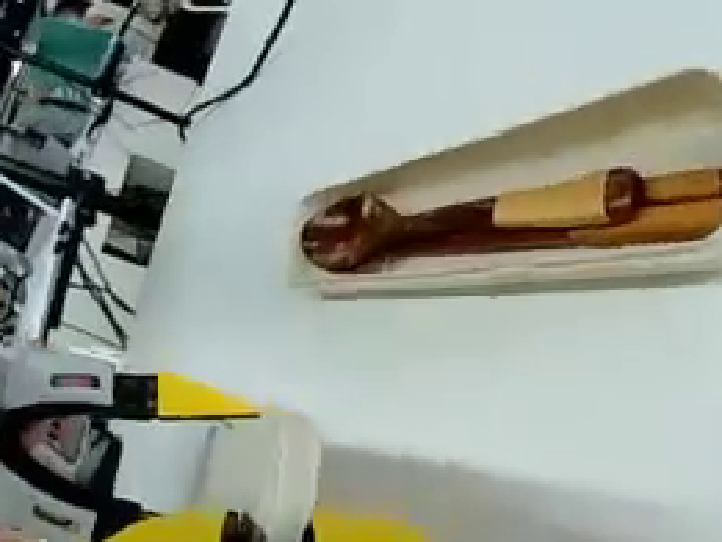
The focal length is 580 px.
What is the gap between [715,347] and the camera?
13.8 centimetres

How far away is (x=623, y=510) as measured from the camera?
0.471ft

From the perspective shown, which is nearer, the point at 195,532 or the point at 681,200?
the point at 195,532

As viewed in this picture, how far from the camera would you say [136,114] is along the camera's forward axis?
1.969 metres

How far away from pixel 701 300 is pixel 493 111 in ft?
0.431

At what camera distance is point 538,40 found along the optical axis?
0.232 metres

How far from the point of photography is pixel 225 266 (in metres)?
0.466

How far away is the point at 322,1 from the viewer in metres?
0.470

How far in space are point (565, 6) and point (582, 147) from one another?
0.082m

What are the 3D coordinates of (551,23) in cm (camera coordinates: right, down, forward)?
(8.5, -10.3, 22.6)

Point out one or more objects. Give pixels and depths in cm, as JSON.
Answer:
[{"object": "spoon", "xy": [446, 217], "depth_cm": 22.0}]

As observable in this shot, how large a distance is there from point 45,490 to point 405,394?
0.568 feet

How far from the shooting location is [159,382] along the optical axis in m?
0.254

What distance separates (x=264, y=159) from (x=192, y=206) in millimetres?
184

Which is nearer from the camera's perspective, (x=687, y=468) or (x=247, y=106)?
(x=687, y=468)

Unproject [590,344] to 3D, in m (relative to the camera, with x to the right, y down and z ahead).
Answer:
(0.073, 0.023, 0.174)

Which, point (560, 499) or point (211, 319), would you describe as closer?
point (560, 499)

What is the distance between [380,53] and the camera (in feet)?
1.150
